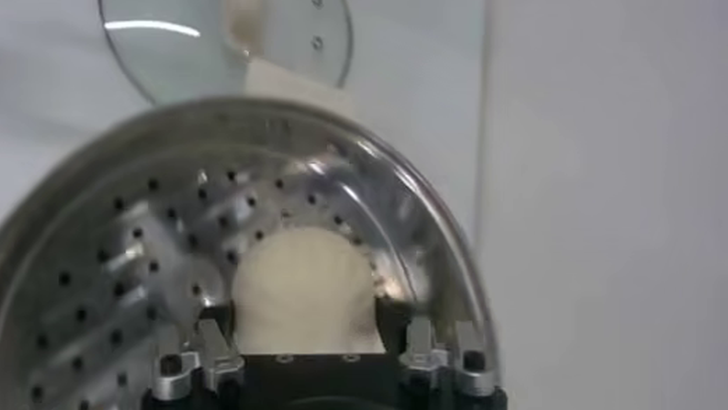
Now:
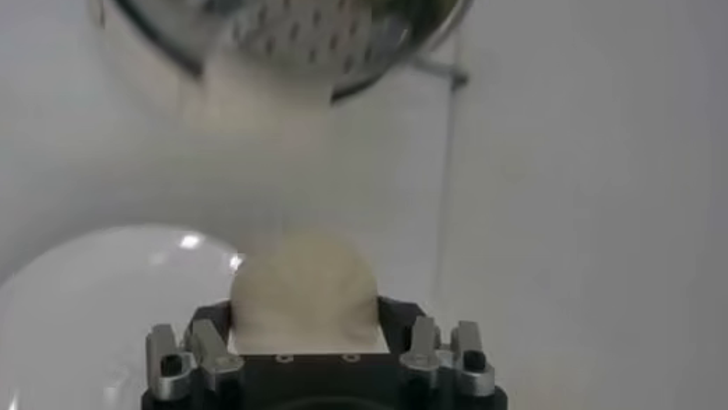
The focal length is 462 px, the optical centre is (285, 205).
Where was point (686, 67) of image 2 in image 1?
out of view
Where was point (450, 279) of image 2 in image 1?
out of view
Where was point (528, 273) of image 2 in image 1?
out of view
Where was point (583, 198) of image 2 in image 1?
out of view
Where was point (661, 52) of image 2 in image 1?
out of view
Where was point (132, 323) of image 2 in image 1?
out of view
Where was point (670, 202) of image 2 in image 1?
out of view
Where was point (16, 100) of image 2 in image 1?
out of view
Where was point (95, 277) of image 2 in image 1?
out of view
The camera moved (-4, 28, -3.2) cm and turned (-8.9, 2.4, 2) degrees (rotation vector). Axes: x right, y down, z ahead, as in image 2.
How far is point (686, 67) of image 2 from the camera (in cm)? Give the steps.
Match in image 1: out of view, so can't triangulate
Estimated depth ≈ 38.9 cm
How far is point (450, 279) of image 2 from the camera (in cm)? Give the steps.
Match in image 1: out of view, so can't triangulate
Estimated depth ≈ 55.7 cm
